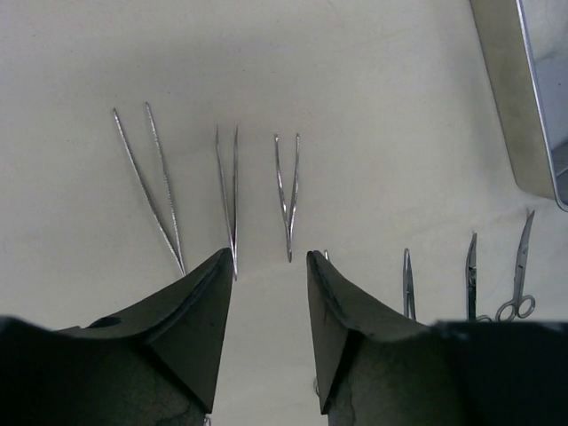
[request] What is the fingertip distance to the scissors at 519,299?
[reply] approximately 36.3 centimetres
